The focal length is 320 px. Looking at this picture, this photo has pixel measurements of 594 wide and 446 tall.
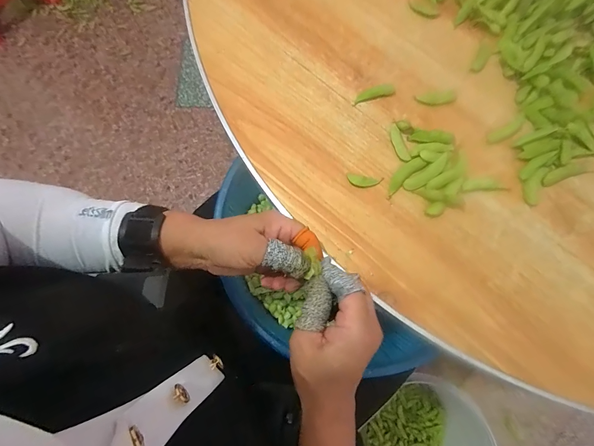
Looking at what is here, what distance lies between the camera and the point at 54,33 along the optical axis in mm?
1393

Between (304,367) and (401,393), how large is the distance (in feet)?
2.43

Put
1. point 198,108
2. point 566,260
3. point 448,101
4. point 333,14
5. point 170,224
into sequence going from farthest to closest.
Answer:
point 198,108 > point 333,14 > point 448,101 > point 566,260 > point 170,224

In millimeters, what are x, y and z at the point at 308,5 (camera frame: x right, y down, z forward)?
(15, -265, 397)

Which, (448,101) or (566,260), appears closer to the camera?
(566,260)

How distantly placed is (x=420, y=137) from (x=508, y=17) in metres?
0.20

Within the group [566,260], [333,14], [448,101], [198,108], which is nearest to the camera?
[566,260]

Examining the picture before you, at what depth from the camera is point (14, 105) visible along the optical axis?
1307 millimetres

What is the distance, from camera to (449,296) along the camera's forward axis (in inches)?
11.86

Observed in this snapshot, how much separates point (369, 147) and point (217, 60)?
20.3 centimetres

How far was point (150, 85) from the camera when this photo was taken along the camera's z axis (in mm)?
1307

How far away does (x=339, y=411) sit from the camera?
0.23m

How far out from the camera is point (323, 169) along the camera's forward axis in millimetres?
340

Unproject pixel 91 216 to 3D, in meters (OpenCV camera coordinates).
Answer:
(-0.175, -0.005, 0.280)

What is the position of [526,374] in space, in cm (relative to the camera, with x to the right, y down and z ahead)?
(21.3, 14.0, 28.0)

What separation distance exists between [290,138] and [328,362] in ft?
0.77

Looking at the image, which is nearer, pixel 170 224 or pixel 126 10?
pixel 170 224

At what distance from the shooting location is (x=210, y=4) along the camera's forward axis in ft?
1.32

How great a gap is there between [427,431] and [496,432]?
12.93 inches

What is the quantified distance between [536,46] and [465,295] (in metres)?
0.29

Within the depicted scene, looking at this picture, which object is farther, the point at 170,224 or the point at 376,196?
the point at 376,196

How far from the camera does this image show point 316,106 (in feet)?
1.19

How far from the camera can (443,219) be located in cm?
32.0
